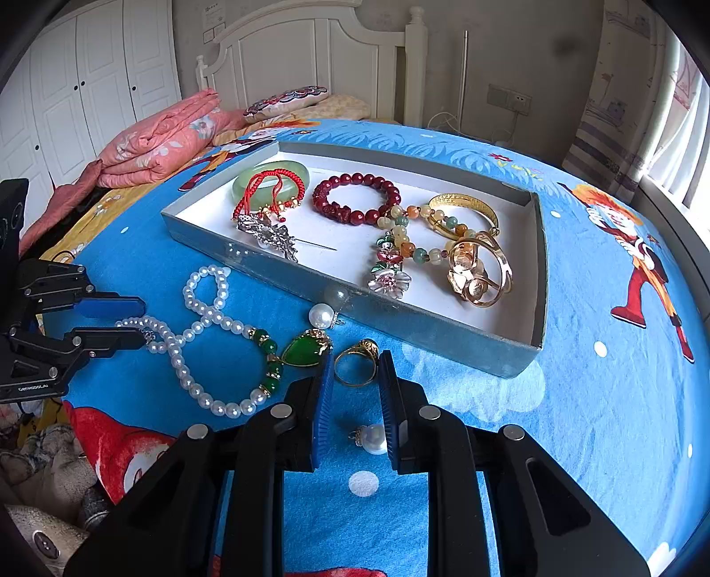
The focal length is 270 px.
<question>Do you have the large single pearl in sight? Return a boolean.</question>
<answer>true</answer>
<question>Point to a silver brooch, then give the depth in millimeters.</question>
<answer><271, 235>, 185 mm</answer>
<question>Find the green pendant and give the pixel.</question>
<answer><306, 351></answer>
